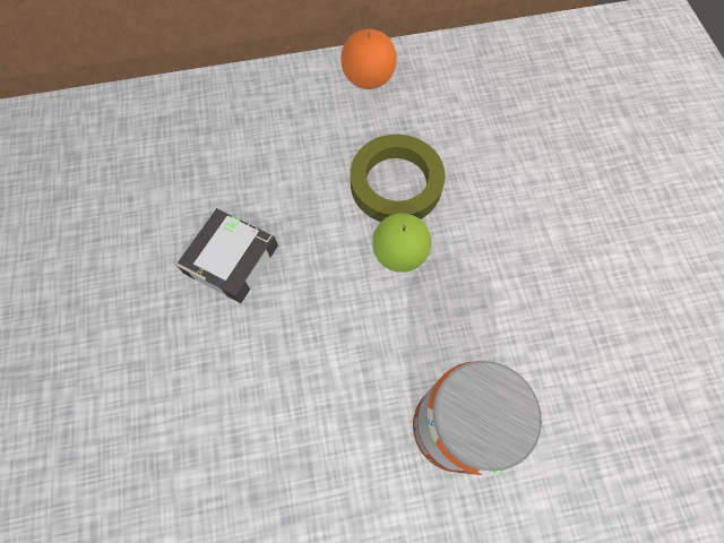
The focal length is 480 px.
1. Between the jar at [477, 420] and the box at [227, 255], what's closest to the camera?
the jar
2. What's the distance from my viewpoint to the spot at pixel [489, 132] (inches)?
24.7 inches
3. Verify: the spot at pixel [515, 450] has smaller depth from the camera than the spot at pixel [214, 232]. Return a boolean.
true
